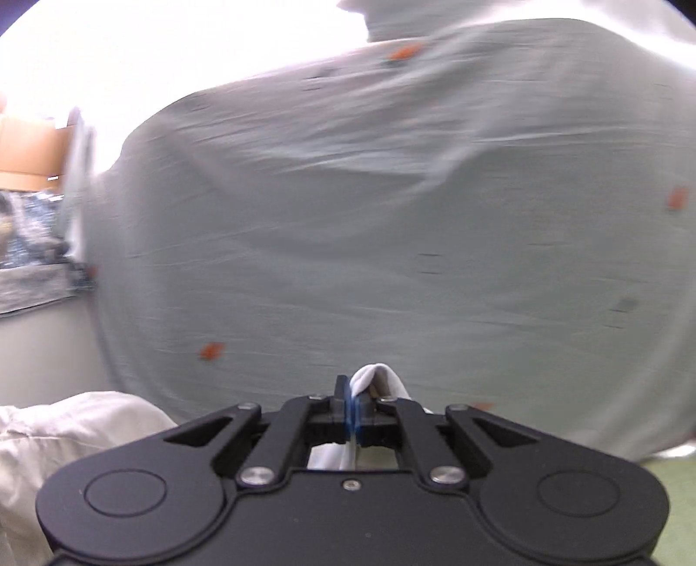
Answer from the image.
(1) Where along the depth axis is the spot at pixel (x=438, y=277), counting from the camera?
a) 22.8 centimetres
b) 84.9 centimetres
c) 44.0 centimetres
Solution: c
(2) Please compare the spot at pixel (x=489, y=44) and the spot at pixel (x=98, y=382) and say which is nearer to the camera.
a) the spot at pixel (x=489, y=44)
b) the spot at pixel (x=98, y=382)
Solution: a
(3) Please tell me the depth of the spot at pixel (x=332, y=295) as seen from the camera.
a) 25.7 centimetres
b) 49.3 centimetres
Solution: b
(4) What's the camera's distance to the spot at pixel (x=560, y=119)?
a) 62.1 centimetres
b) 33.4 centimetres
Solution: b
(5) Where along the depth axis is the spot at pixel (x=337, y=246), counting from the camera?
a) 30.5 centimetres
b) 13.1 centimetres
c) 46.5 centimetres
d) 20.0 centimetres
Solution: c
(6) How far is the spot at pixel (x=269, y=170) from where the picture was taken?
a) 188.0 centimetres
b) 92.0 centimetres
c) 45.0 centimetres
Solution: c
